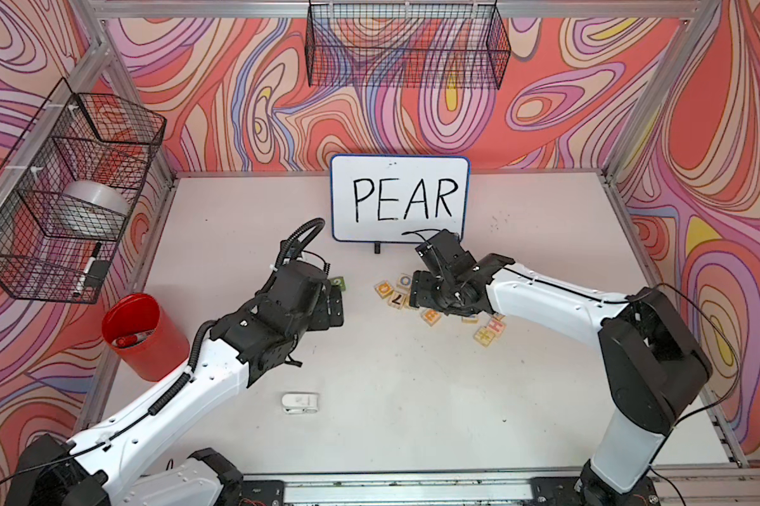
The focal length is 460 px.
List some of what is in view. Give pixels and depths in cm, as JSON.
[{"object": "white tape roll in basket", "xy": [105, 209], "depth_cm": 71.3}, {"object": "red plastic cup", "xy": [135, 325], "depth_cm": 80.4}]
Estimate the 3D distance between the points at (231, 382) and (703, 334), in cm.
93.2
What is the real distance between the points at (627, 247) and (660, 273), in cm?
9.4
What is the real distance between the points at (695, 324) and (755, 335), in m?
0.168
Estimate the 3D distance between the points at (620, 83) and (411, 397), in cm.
84.5
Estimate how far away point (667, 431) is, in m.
0.473
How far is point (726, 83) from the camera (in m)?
0.857
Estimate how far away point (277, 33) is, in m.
0.979
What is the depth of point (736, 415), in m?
0.856
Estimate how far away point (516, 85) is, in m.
1.069
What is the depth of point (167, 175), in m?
1.230
